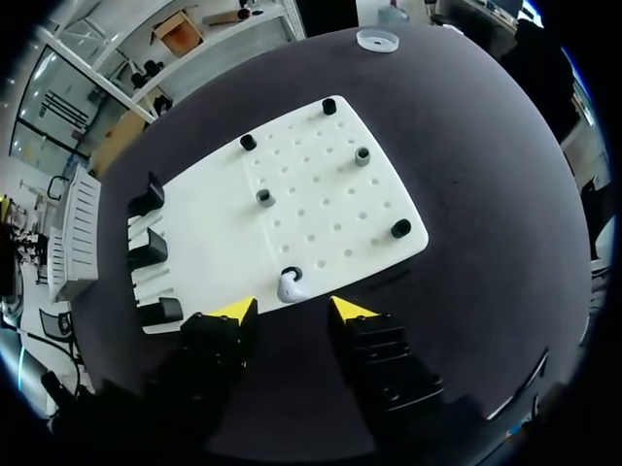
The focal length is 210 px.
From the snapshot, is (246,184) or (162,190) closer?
(246,184)

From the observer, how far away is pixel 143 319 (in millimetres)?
140

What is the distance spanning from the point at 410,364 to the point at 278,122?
20.6cm

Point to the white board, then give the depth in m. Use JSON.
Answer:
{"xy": [322, 194], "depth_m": 0.153}

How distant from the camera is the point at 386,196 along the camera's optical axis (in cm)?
14.1

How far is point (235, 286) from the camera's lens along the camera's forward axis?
0.152m

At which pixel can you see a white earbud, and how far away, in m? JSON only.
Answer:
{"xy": [288, 285], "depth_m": 0.123}

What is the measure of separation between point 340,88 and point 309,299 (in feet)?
0.676

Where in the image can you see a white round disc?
(378, 40)

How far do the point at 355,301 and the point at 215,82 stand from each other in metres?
0.340

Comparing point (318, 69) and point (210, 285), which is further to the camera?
point (318, 69)

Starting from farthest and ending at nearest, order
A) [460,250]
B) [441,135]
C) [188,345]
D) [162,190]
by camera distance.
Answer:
[162,190]
[441,135]
[460,250]
[188,345]

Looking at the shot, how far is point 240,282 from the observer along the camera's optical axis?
0.498ft

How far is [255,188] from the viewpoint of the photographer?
167mm

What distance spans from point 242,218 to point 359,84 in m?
0.184

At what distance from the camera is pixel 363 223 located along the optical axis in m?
0.141

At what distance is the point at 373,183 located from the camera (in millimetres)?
146

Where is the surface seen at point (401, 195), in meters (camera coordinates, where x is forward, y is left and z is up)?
(0.139, -0.077, 0.023)

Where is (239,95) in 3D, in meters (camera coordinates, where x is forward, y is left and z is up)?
(0.212, 0.075, 0.165)

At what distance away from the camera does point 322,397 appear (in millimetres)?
120
